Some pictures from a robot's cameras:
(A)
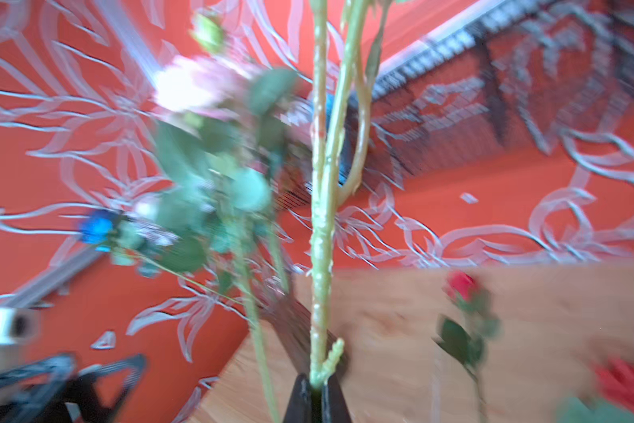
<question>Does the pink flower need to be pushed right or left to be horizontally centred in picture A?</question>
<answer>right</answer>
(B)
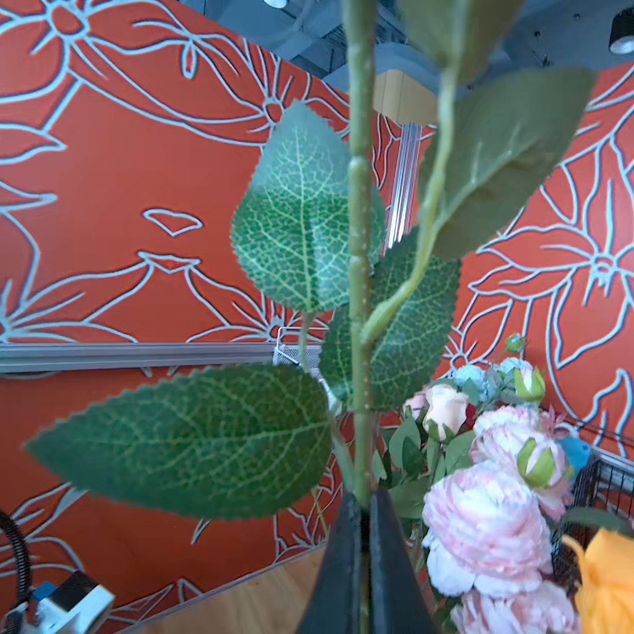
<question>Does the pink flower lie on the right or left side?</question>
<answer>right</answer>
